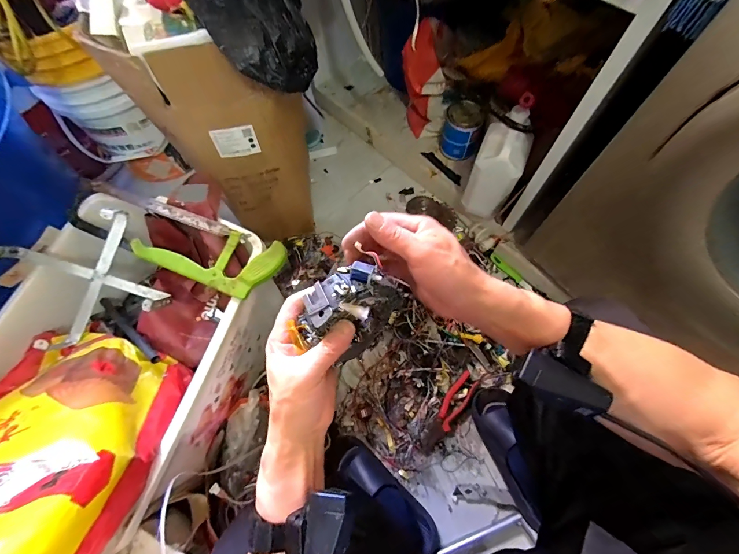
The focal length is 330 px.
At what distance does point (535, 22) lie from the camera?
71.0cm

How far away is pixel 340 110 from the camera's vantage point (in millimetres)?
1110

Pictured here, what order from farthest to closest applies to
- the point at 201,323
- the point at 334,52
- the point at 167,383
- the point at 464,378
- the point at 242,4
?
the point at 334,52, the point at 464,378, the point at 201,323, the point at 167,383, the point at 242,4

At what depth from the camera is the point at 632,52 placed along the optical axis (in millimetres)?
426

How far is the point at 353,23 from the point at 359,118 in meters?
0.36

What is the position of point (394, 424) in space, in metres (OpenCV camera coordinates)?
(0.058, 0.342, 0.767)

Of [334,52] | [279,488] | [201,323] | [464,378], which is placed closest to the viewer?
[279,488]

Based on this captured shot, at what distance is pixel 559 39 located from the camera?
69.3 centimetres

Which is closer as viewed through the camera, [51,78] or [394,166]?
[51,78]

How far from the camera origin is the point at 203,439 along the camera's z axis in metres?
0.59

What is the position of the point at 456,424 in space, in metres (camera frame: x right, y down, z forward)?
(0.202, 0.339, 0.761)

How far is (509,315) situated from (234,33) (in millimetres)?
540

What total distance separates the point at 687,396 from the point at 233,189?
0.80 m

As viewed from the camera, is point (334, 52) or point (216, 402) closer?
point (216, 402)

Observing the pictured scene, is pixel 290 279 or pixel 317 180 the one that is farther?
pixel 317 180

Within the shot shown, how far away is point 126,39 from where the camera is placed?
51.6 centimetres

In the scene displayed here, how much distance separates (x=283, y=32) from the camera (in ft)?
1.70

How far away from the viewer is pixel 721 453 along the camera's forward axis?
0.26 m

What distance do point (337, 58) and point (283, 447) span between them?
1.11 m

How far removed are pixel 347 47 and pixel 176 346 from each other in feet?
3.17

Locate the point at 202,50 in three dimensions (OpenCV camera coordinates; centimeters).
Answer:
(-26.2, -35.7, 52.1)

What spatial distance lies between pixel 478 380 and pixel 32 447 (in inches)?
30.34

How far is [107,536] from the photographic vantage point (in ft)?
1.23
